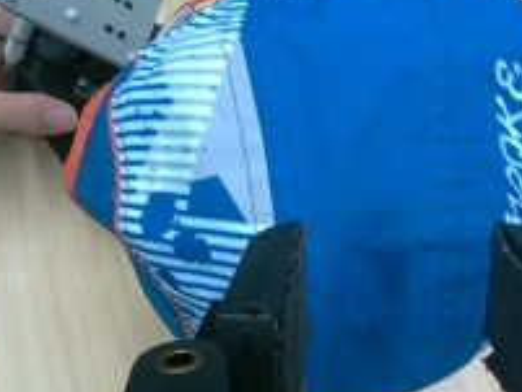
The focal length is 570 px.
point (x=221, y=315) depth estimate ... 7.4 cm.
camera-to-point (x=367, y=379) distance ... 16.7 cm.
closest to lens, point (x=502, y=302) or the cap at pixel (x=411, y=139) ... Point (x=502, y=302).
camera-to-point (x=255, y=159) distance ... 14.4 cm.
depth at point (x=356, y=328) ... 15.2 cm.
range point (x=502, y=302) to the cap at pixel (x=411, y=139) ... 5.9 cm.
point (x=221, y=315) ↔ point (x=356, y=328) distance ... 8.7 cm.
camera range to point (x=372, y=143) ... 13.9 cm.
